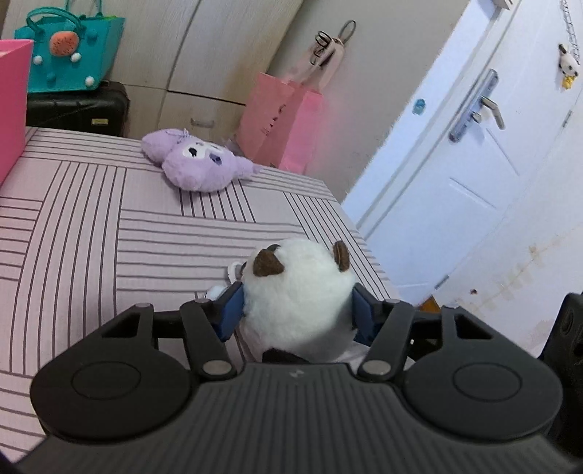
the surface at (421, 28) vs the purple plush toy at (199, 166) nearer camera:
the purple plush toy at (199, 166)
estimated depth of the surface at (110, 27):
42.0 centimetres
the striped bed at (91, 233)–the purple plush toy at (199, 166) distance:
10.7 centimetres
the striped bed at (91, 233) depth from viewpoint:
15.5 centimetres
depth of the surface at (397, 267):
92.5 centimetres
